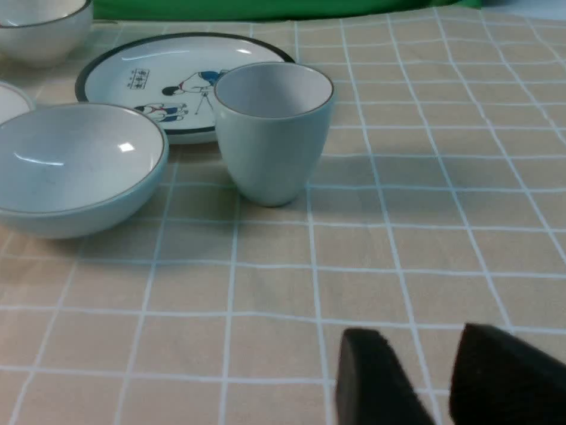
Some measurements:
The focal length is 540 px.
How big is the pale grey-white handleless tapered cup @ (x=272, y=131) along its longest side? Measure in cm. Roughly 9.6 centimeters
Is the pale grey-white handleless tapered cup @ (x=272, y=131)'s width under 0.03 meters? Nope
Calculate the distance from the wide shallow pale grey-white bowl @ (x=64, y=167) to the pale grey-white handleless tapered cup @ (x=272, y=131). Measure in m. Roughly 0.167 meters
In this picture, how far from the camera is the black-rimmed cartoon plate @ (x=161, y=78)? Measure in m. Roughly 0.505 meters
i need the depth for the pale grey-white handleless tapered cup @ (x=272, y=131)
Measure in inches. Roughly 12.2 inches
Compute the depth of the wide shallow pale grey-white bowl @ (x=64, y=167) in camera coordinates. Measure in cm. Roughly 39.6 centimeters
